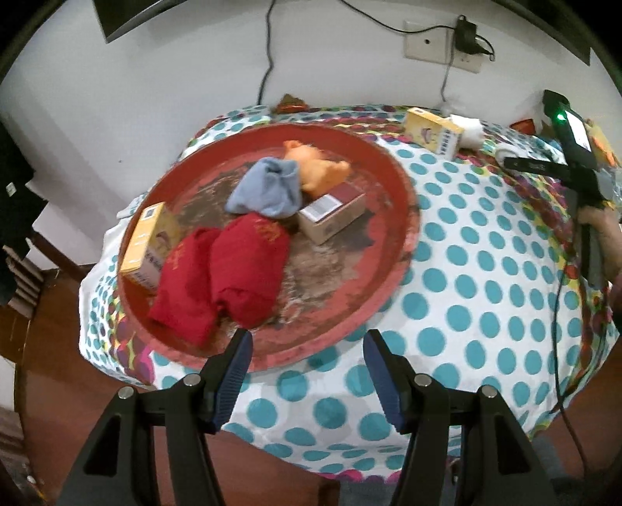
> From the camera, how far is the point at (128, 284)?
About 196 millimetres from the camera.
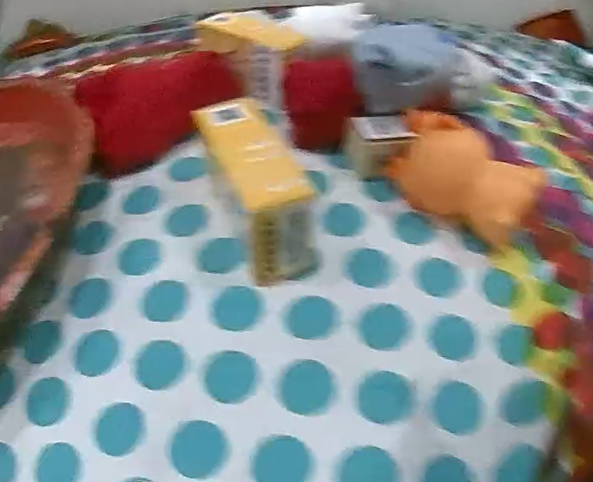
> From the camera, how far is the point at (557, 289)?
About 218 millimetres from the camera.
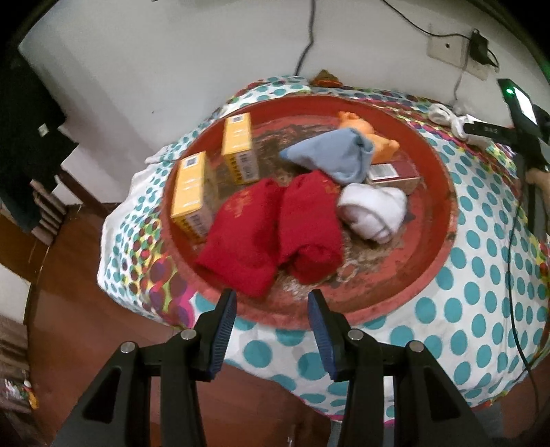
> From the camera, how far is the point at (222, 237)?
About 181 millimetres from the camera.
